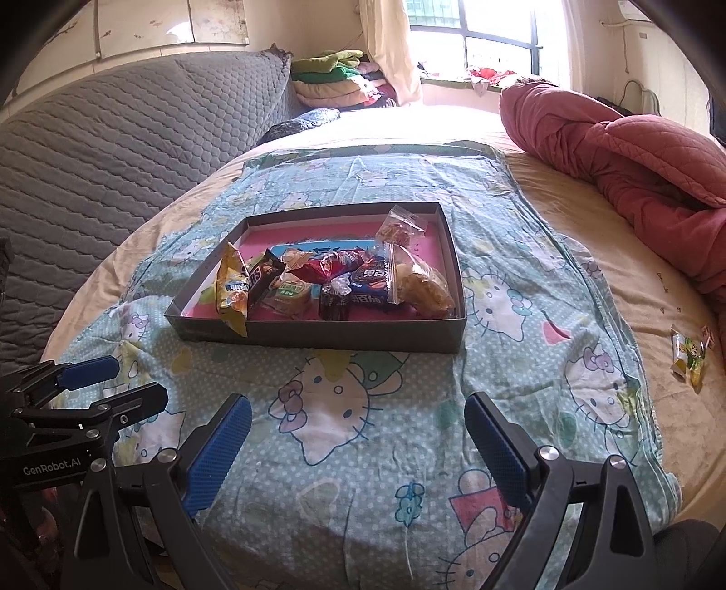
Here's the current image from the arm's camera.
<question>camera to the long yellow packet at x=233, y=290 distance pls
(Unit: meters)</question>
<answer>The long yellow packet at x=233, y=290 sits about 0.223 meters away.</answer>
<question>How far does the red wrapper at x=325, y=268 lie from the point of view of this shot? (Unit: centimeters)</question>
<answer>Approximately 24.1 centimeters.</answer>
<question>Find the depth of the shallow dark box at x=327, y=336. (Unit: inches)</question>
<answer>The shallow dark box at x=327, y=336 sits about 9.0 inches away.</answer>
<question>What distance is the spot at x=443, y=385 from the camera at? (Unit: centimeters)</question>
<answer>About 20.0 centimeters.</answer>
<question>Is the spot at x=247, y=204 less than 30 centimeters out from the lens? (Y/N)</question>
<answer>N</answer>
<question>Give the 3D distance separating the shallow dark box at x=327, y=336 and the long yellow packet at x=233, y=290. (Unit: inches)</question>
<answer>3.6 inches</answer>
